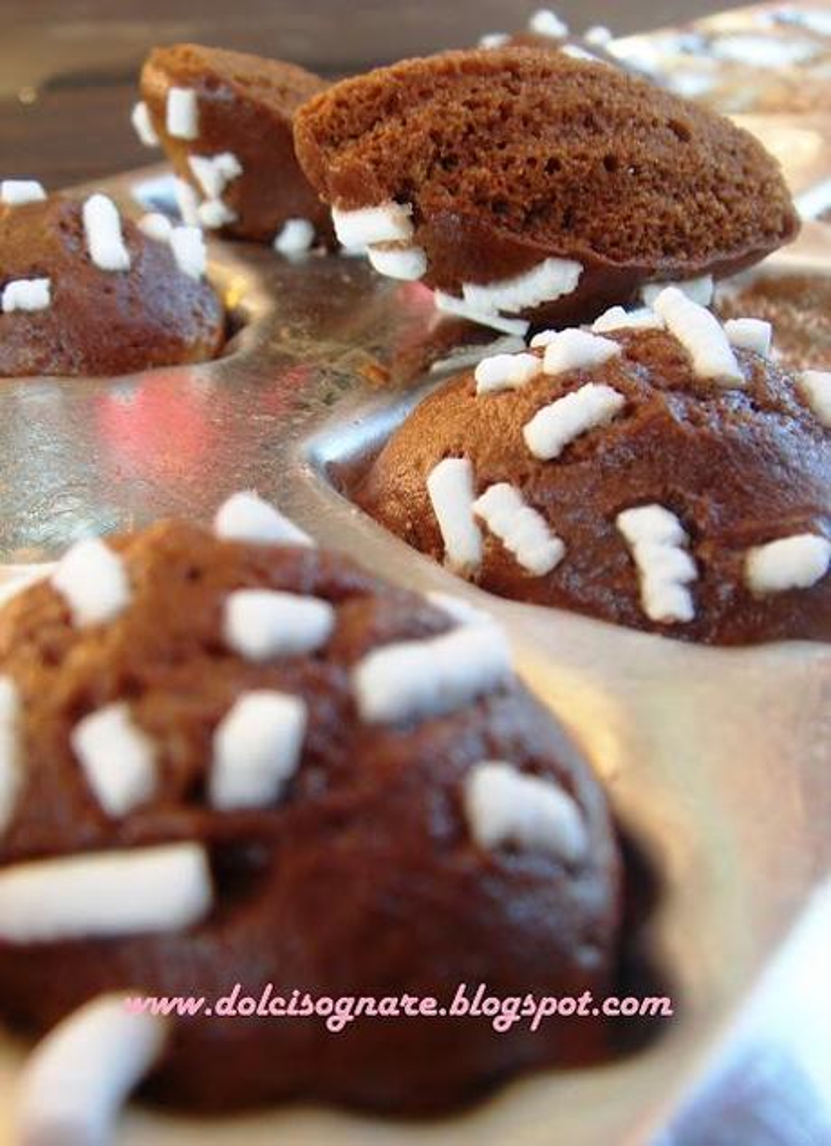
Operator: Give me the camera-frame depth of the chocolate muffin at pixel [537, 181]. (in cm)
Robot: 19.0 centimetres
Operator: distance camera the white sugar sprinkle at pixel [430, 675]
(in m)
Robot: 0.114 metres
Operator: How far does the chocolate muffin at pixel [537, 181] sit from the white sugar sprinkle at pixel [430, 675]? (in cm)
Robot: 8.8 centimetres
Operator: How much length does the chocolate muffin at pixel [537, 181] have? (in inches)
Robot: 2.0 inches
